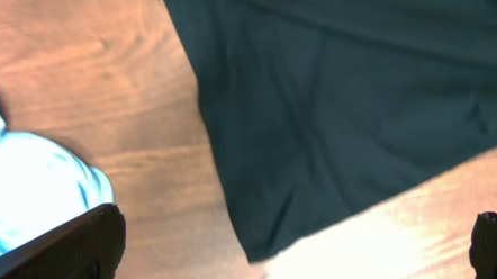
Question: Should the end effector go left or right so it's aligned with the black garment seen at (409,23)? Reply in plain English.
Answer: Right.

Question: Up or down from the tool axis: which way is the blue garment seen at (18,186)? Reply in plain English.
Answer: In the gripper's frame, the vertical direction toward the blue garment seen at (18,186) is down.

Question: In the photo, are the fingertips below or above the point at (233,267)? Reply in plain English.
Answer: The fingertips appear above the point at (233,267) in the photo.

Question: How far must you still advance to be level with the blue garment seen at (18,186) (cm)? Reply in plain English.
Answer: About 21 cm, forward only.

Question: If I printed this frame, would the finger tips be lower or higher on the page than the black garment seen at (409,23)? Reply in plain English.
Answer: The finger tips are lower in the frame.

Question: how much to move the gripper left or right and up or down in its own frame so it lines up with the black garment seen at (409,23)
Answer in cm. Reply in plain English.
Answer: Move 12 cm to the right and 3 cm down.

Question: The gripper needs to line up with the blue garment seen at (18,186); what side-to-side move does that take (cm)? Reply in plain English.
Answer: Best guess: 28 cm to the left.

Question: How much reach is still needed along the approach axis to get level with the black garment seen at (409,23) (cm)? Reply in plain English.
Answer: 32 cm forward.

